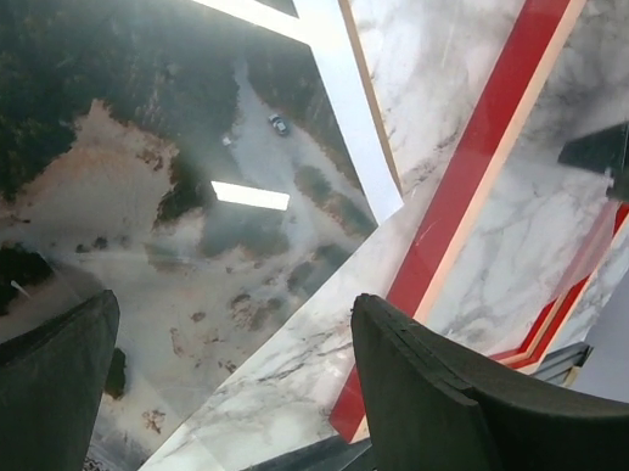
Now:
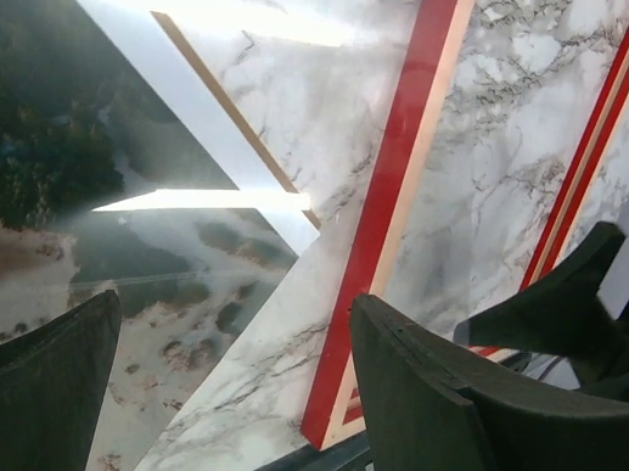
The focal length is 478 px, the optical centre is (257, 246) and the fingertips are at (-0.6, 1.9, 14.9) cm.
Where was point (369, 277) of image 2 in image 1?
[431, 267]
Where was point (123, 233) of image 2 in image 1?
[224, 155]
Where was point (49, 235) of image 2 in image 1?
[152, 139]
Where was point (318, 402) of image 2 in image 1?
[354, 391]
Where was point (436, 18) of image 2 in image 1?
out of view
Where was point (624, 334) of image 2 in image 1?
out of view
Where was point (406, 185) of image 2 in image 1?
[488, 175]
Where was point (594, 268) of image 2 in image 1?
out of view
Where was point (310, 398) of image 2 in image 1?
[345, 387]
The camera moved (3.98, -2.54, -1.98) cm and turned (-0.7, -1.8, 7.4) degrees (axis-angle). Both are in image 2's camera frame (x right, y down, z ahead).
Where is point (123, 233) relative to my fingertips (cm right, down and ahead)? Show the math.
In image 1: (224, 155)
Lens distortion: small
With the camera's turn undone = (224, 155) rotated by (0.7, 1.8, -7.4) degrees = (227, 153)
Parallax in x = 227 - 123 = 104 px
Pixels from centre = 227 - 257 = -30 px
Depth = (focal length · move right - pixels from centre · move ahead) / parallax = (478 · 3.98 - (-30) · (-1.98)) / 104 = (1902.44 - 59.4) / 104 = 1843.04 / 104 = 17.7 cm
Right of the camera = (x - centre x) · depth / focal length = (123 - 257) · 17.7 / 478 = -5.0 cm
Down from the camera = (y - centre y) · depth / focal length = (233 - 246) · 17.7 / 478 = -0.5 cm
From the fingertips = (right, down, depth) - fingertips = (-5.0, -0.5, 17.7) - (-0.6, 1.9, 14.9) = (-4.4, -2.4, 2.8) cm
Between the fingers? no
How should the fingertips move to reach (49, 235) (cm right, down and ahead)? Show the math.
In image 1: (152, 139)
Lens distortion: small
With the camera's turn undone = (152, 139) rotated by (0.7, 1.8, -7.4) degrees = (154, 147)
Parallax in x = 154 - 49 = 105 px
Pixels from centre = 154 - 257 = -103 px
Depth = (focal length · move right - pixels from centre · move ahead) / parallax = (478 · 3.98 - (-103) · (-1.98)) / 105 = (1902.44 - 203.94) / 105 = 1698.5 / 105 = 16.2 cm
Right of the camera = (x - centre x) · depth / focal length = (49 - 257) · 16.2 / 478 = -7.0 cm
Down from the camera = (y - centre y) · depth / focal length = (235 - 246) · 16.2 / 478 = -0.4 cm
From the fingertips = (right, down, depth) - fingertips = (-7.0, -0.4, 16.2) - (-0.6, 1.9, 14.9) = (-6.4, -2.3, 1.3) cm
Between the fingers? no
